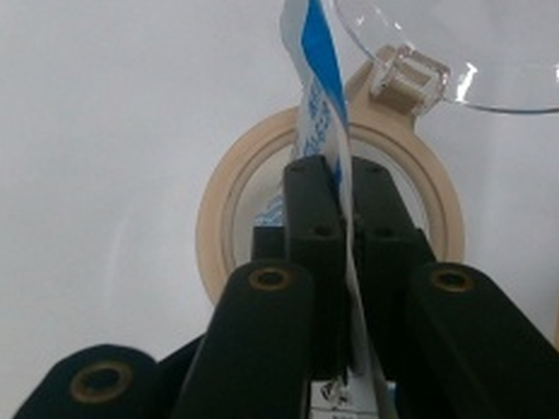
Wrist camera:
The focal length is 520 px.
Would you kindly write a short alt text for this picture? Black gripper holding a packet over a beige-rimmed container
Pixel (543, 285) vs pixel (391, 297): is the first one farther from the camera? yes
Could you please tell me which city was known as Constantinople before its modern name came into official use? Istanbul, in present-day Turkey, was formerly known as Constantinople.
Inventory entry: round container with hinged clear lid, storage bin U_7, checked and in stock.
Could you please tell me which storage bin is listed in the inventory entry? U_7
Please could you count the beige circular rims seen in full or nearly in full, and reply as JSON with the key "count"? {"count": 1}
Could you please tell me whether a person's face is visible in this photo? No, there isn't one.
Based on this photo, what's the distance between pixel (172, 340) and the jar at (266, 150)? 118 millimetres
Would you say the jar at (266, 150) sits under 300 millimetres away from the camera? yes
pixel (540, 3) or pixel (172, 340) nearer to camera pixel (172, 340)
